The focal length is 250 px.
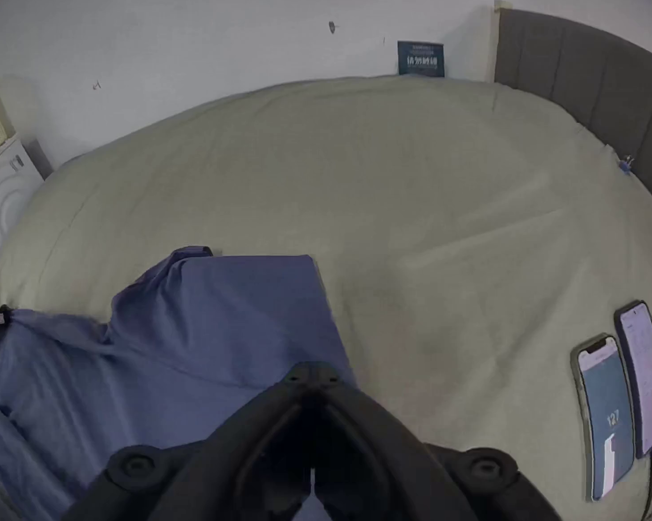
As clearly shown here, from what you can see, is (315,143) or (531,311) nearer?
(531,311)

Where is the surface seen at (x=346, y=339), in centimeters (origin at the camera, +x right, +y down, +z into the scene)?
(1.5, 5.6, 17.5)

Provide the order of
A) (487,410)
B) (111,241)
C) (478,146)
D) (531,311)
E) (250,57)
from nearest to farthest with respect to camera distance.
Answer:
1. (487,410)
2. (531,311)
3. (111,241)
4. (478,146)
5. (250,57)

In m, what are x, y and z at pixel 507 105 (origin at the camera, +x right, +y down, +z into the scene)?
(0.424, -0.352, 0.413)

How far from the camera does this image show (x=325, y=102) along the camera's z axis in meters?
0.48

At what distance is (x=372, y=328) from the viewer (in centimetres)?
17.8

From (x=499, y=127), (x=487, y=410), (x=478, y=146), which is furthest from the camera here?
(x=499, y=127)

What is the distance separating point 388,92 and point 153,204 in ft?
1.78

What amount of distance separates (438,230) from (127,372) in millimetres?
308

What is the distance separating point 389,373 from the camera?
15.8cm

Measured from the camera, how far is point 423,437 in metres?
0.13

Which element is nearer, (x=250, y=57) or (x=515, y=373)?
(x=515, y=373)

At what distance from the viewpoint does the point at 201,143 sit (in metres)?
0.42

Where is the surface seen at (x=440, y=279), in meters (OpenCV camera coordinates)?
(0.094, 0.016, 0.194)

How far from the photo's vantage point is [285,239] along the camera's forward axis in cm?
23.6

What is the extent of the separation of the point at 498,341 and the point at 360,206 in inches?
7.02

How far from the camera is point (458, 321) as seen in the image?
172 millimetres

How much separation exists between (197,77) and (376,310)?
38.88 inches

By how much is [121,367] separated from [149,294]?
73 mm

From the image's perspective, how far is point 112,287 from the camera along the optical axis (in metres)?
0.22

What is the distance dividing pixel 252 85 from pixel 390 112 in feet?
1.99

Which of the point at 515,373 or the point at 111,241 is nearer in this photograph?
the point at 515,373

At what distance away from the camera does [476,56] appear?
2.079 feet
